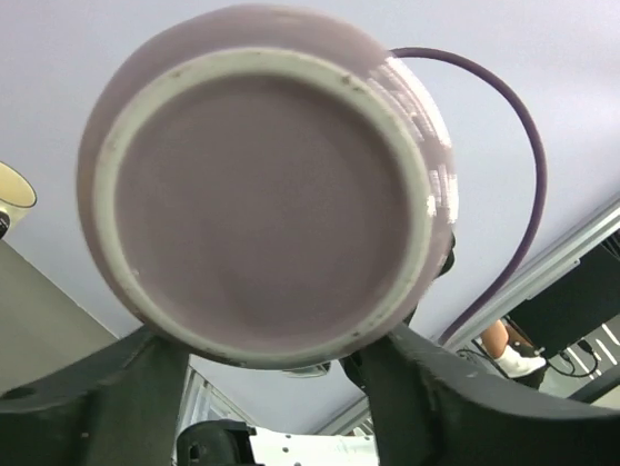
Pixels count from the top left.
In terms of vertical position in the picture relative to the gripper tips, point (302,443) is further down.
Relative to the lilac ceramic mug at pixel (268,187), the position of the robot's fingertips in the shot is lower.
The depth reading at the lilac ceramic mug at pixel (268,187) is 3.5 inches.
